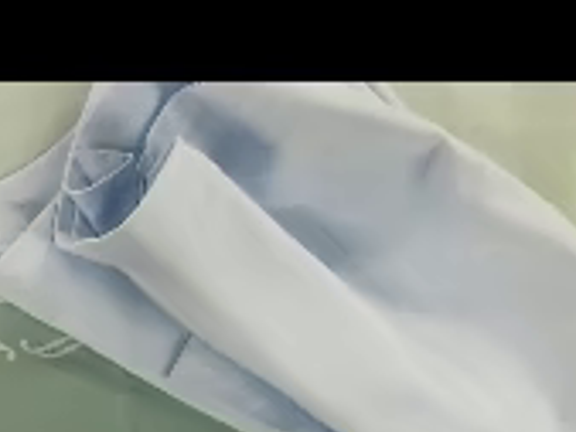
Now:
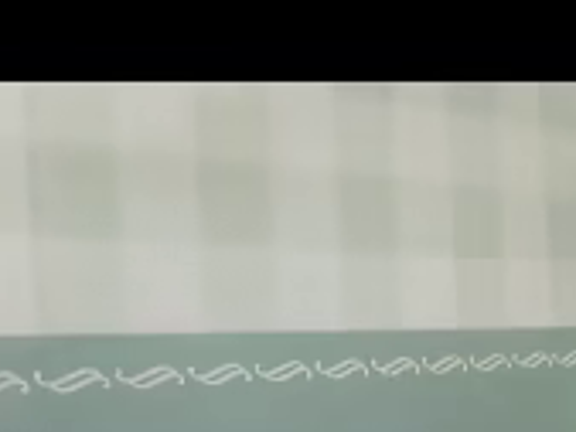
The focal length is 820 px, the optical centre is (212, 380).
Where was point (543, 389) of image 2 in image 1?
out of view
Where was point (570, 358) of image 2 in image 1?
out of view
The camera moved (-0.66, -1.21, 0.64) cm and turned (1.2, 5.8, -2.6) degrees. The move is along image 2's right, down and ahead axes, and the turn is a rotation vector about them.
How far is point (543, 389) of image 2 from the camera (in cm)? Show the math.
In image 1: out of view, so can't triangulate
Depth by eye ≈ 47.5 cm
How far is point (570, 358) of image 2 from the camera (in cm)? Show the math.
In image 1: out of view, so can't triangulate
Depth by eye ≈ 48.8 cm
